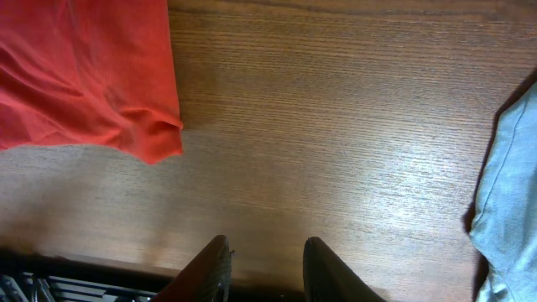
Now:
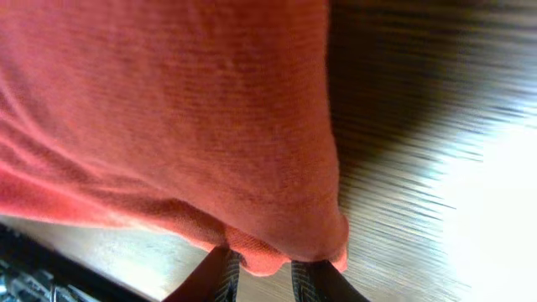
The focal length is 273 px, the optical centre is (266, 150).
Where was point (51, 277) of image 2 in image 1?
[31, 274]
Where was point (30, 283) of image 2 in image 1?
[10, 285]
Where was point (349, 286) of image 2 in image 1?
on the gripper
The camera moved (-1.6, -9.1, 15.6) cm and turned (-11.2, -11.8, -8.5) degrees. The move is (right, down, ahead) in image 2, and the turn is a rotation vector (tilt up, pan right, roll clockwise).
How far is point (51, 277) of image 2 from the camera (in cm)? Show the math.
In image 1: (31, 274)
Lens distortion: small
Corrected for the turn = (31, 274) rotated by (11.2, 11.8, 8.5) degrees = (115, 177)
Shift in y = 177 - 277 = -100 px
Pixels from centre = 177 - 150 = 27 px
Depth = (focal length * move down - pixels from centre * move ahead) / shift = (273 * (-9.1) - 27 * 15.6) / (-100) = (-2484.3 - 421.2) / (-100) = -2905.5 / (-100) = 29.1 cm
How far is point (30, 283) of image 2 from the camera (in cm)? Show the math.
In image 1: (10, 285)
Lens distortion: small
Corrected for the turn = (10, 285) rotated by (11.2, 11.8, 8.5) degrees = (100, 182)
Shift in y = 182 - 283 = -101 px
Pixels from centre = 182 - 150 = 32 px
Depth = (focal length * move down - pixels from centre * move ahead) / shift = (273 * (-9.1) - 32 * 15.6) / (-101) = (-2484.3 - 499.2) / (-101) = -2983.5 / (-101) = 29.5 cm
